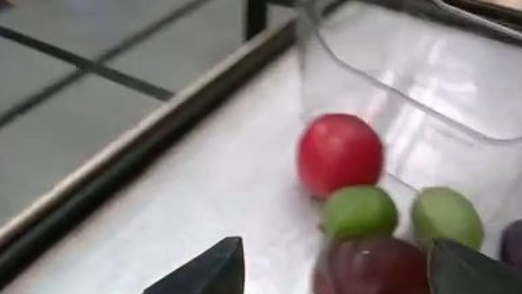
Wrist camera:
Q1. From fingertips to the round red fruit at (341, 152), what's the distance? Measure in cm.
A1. Around 22.0 centimeters

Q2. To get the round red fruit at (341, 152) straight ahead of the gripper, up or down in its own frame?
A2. Down

